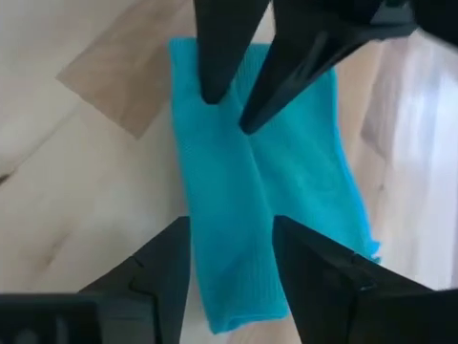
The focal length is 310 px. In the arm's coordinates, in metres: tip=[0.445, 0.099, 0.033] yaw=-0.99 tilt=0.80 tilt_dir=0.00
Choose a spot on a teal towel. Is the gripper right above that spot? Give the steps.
Teal towel: pixel (270, 173)
Going straight down, the gripper lands at: (164, 238)
Offset right in the picture ~ 0.056 m
Offset up in the picture ~ 0.038 m
Picture right, in the arm's axes = (cos(yaw), sin(yaw)) = (cos(-0.99), sin(-0.99)) = (0.549, -0.836)
Picture up, in the arm's axes = (-sin(yaw), cos(yaw)) = (0.836, 0.549)
Move = offset right * picture right + offset up * picture up = 0.056 * (0.549, -0.836) + 0.038 * (0.836, 0.549) = (0.063, -0.026) m
Goal = tip + move = (0.445, 0.099) + (0.063, -0.026) = (0.508, 0.073) m
Length of the move = sqrt(0.063**2 + (-0.026)**2) = 0.068 m
Lined up (within 0.02 m)? 0.068 >= 0.02, so no
